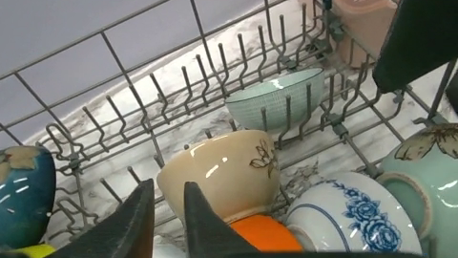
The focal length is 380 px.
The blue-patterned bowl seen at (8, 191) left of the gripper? yes
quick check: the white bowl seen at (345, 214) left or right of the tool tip right
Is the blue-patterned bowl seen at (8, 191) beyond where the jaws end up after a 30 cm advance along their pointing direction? no
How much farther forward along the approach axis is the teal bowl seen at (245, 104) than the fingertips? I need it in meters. around 0.197 m
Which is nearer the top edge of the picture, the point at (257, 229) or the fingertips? the fingertips
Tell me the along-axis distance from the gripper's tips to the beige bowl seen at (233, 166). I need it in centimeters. around 10.1 cm
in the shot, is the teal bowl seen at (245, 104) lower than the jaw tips no
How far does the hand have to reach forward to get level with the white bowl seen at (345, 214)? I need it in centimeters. around 4.9 cm
